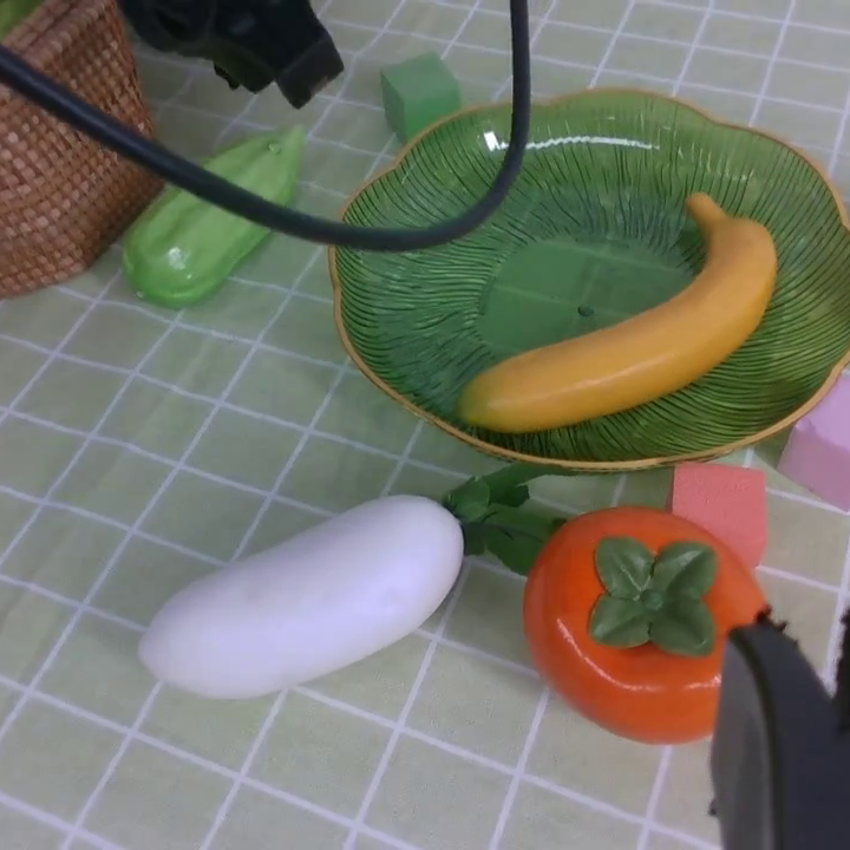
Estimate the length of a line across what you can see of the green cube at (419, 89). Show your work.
Actual size ≈ 4.3 cm
Edge pixels: (385, 111), (449, 71)
Size in the image = sqrt((449 - 385)^2 + (111 - 71)^2) = 75 px
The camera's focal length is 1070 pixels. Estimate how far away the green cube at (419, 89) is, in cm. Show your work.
Distance = focal length * actual size / size in the image = 1070 * 4.3 / 75 = 61.3 cm
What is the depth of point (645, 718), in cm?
36.4
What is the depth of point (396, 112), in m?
0.619
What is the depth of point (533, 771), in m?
0.397
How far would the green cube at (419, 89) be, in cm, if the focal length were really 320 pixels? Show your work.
Distance = focal length * actual size / size in the image = 320 * 4.3 / 75 = 18.3 cm
